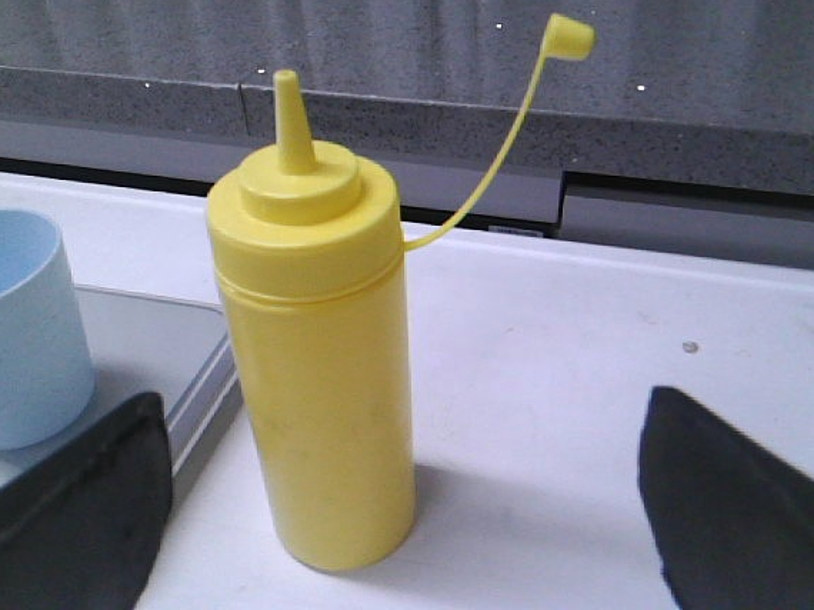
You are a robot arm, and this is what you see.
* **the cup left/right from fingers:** 0.153 m left.
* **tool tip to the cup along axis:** 0.144 m.
